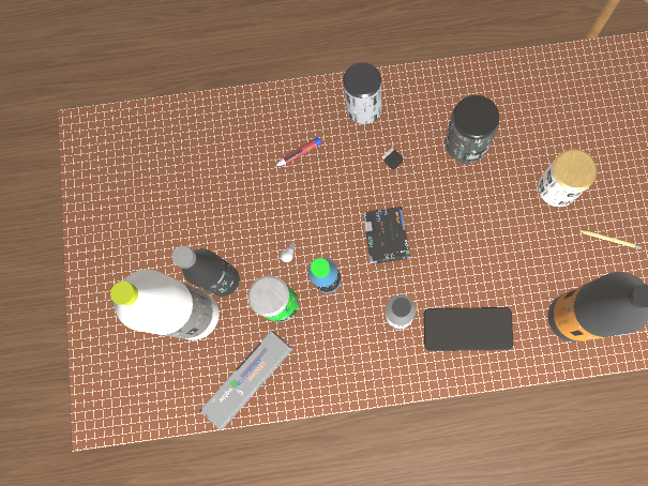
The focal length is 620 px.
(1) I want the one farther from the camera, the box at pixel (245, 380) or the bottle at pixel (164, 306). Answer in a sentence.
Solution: The more distant is the box.
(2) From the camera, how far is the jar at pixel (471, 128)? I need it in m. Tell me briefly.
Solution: Somewhere near 1.021 m.
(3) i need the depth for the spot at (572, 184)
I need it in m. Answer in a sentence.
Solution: It's about 1.003 m away.
